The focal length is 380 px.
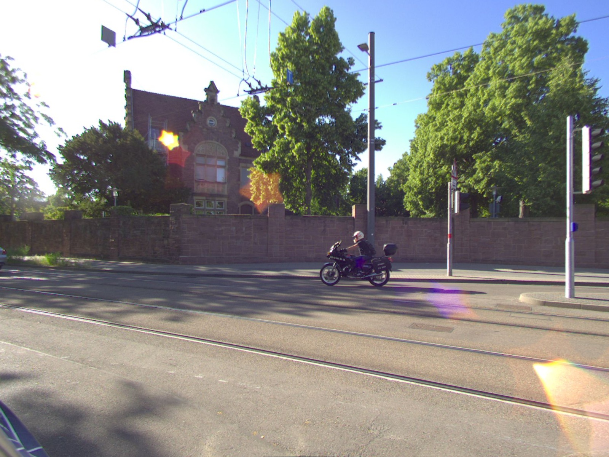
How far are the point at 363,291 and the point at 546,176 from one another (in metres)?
13.9

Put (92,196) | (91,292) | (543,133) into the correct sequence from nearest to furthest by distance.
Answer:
1. (91,292)
2. (543,133)
3. (92,196)

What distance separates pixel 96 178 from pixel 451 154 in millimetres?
27817

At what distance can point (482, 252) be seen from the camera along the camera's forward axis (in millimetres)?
17767

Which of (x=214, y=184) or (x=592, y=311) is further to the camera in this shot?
(x=214, y=184)

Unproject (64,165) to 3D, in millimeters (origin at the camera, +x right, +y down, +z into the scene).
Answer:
(-17806, -4562, 28153)

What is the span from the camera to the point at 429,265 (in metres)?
17.2

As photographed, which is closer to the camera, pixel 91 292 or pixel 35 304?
pixel 35 304

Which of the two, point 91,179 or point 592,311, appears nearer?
point 592,311

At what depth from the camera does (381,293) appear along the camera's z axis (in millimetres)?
10125

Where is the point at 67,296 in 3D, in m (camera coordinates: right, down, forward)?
(-5.89, 1.64, 9.46)

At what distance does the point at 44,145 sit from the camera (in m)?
28.9

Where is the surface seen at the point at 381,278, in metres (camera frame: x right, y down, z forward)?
(2.25, 1.41, 11.01)

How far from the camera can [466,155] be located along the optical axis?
36.2 m

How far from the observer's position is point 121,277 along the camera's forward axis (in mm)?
14611

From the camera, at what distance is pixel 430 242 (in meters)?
18.1

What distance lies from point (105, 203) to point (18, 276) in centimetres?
1792

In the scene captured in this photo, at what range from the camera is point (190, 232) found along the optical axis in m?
17.5

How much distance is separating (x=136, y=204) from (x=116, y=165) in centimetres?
299

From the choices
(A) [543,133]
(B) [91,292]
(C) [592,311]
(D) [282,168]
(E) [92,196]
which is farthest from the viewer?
(E) [92,196]

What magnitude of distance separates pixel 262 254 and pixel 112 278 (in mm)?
6326

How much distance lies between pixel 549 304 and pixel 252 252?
12.2 meters

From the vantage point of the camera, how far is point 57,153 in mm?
28079
